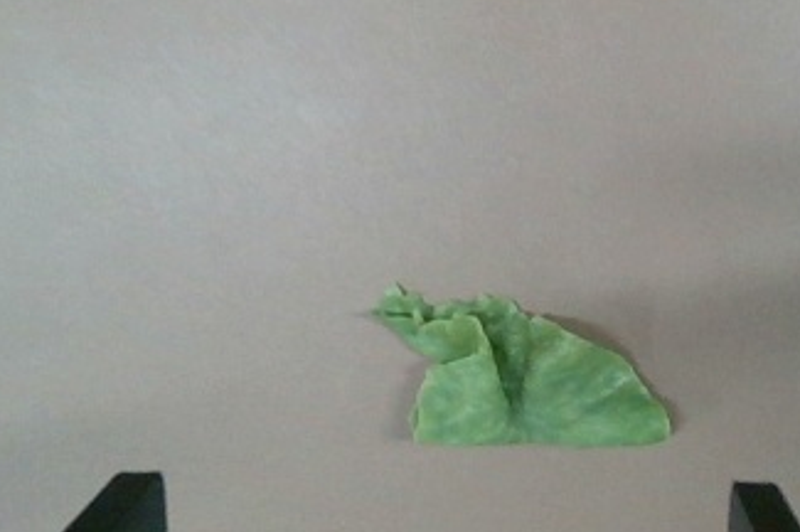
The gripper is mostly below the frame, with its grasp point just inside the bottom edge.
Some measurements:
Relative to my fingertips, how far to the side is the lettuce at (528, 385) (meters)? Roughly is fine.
Probably 0.02 m to the right.
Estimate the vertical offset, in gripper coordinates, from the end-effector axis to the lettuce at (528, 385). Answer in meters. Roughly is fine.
Move 0.06 m down.
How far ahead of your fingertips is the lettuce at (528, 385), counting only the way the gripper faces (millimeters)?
275 mm forward.
